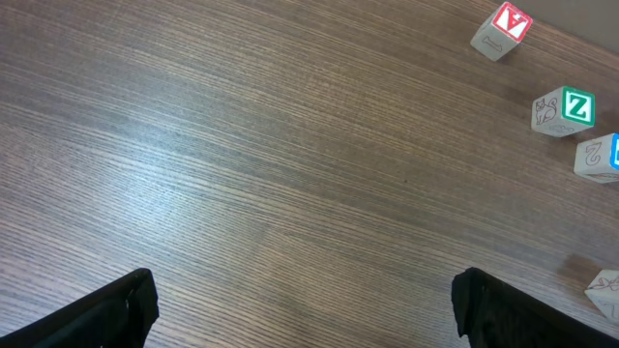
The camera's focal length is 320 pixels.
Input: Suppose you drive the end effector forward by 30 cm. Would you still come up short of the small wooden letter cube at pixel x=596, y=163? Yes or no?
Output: No.
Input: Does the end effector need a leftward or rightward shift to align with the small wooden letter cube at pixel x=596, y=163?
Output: Right, judging by the image.
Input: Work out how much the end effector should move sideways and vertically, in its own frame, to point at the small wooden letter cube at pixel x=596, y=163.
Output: Go 24.1 cm right and 3.5 cm down.
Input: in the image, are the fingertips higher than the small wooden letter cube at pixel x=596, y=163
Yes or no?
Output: No.
